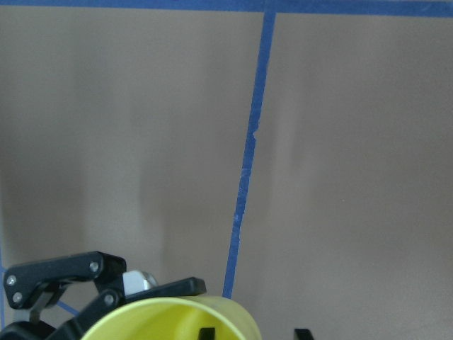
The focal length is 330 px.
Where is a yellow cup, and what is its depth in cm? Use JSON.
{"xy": [158, 318], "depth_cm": 18.5}
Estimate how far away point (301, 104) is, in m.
0.265
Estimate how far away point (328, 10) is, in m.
0.244
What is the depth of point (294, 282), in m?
0.294
